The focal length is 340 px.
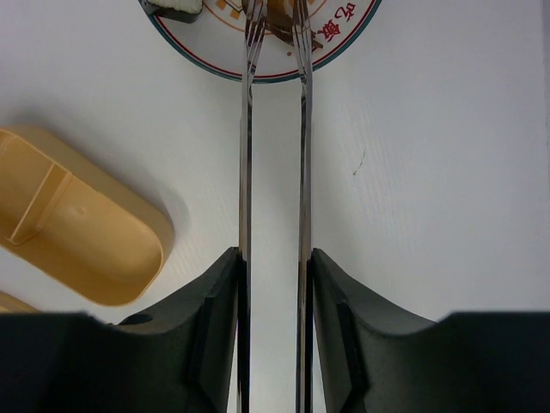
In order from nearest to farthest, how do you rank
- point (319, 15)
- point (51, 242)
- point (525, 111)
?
point (319, 15) → point (525, 111) → point (51, 242)

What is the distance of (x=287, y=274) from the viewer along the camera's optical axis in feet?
1.160

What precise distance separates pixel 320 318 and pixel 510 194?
303mm

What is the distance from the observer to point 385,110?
0.298m

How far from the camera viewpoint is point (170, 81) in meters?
0.289

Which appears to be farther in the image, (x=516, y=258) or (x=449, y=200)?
(x=516, y=258)

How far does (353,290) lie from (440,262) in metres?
0.296

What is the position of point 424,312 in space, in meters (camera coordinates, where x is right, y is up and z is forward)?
(0.161, -0.113, 0.370)

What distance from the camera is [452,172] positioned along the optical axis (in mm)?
317

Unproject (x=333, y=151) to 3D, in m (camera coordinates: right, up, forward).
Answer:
(0.050, 0.054, 0.310)

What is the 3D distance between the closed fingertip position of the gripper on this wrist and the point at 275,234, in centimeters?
18.9

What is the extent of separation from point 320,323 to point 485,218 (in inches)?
11.43

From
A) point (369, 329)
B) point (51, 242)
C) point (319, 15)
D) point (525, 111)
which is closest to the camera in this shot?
point (369, 329)

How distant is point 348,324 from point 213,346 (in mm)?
37

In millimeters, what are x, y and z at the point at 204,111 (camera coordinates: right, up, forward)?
(-65, 87, 298)

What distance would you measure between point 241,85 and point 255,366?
31.0cm

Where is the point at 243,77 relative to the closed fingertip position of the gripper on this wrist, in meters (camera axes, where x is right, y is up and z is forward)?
(-0.026, 0.125, 0.119)

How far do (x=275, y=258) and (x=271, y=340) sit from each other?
4.11 inches

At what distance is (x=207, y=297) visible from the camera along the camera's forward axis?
0.293 ft

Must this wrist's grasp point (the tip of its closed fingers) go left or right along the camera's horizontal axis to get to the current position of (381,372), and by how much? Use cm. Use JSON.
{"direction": "right", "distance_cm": 1.9}

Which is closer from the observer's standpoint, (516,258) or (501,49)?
(501,49)

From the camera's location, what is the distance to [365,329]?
0.060 meters

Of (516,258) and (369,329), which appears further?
(516,258)

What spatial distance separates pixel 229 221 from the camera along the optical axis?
33.3 cm

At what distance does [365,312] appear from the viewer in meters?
0.077

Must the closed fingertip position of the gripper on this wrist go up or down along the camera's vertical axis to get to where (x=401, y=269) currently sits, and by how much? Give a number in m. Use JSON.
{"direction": "down", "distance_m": 0.043}

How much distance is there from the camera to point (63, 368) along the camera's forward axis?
1.30 inches
